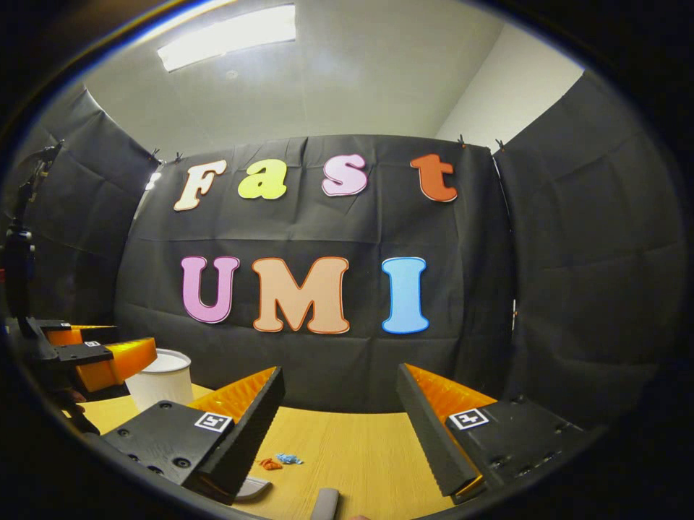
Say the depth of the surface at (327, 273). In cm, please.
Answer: 77.4 cm
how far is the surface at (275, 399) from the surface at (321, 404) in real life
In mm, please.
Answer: 720 mm
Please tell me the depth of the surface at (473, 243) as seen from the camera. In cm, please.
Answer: 77.9 cm
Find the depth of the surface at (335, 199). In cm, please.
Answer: 86.1 cm
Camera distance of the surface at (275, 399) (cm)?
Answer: 10.9 cm
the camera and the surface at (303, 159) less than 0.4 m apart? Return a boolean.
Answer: false
